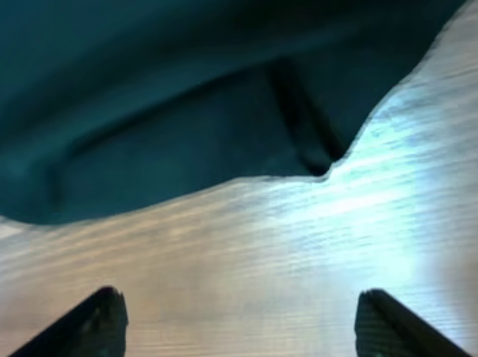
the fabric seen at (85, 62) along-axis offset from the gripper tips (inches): 4
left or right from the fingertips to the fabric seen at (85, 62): left
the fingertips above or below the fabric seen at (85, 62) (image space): below
